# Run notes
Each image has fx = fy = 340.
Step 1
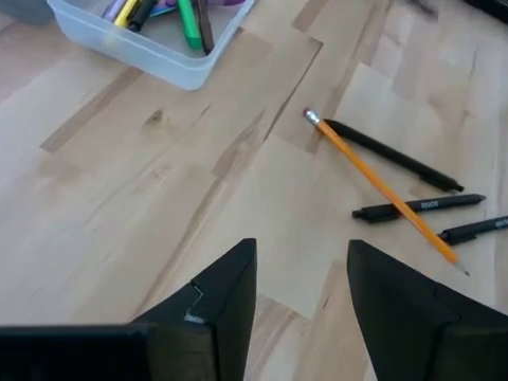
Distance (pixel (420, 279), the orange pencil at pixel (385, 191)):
215 millimeters
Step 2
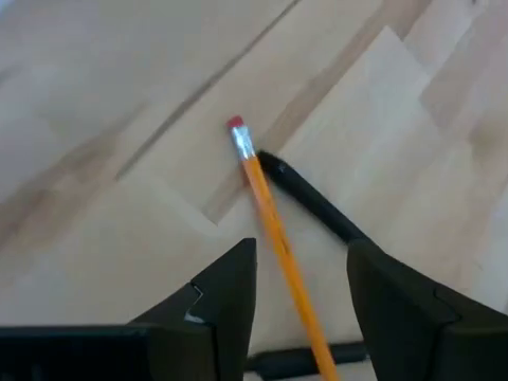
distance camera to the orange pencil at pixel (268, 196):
157 millimeters
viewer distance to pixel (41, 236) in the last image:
134 millimeters
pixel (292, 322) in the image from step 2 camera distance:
164 millimeters
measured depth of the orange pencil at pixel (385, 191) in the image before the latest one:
276 millimeters
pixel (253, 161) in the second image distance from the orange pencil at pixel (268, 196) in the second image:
17 millimeters
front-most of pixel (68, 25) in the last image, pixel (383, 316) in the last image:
pixel (383, 316) in the last image
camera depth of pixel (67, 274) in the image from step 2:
136 millimeters
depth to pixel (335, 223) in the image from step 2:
169 millimeters
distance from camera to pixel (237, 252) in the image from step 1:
94 millimeters
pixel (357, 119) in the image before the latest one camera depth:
329 millimeters
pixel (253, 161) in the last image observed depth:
157 millimeters
